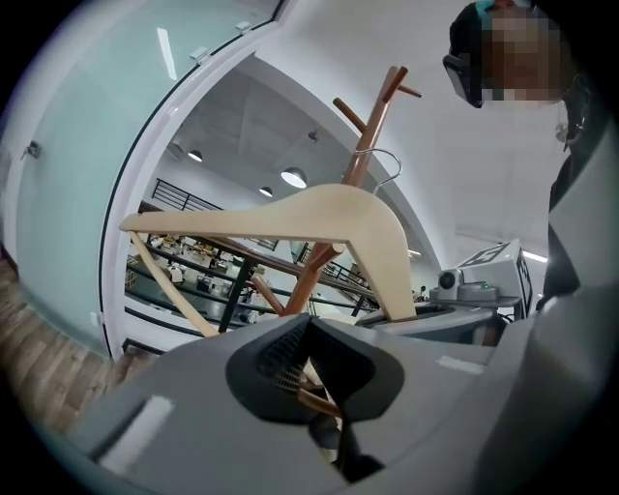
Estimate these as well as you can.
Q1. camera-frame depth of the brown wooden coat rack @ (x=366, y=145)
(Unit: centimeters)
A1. 23.2

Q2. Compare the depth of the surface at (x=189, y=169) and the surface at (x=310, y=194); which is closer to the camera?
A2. surface at (x=310, y=194)

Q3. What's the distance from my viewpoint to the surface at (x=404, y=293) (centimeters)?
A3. 8.9

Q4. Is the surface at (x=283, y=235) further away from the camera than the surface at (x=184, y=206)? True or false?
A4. false

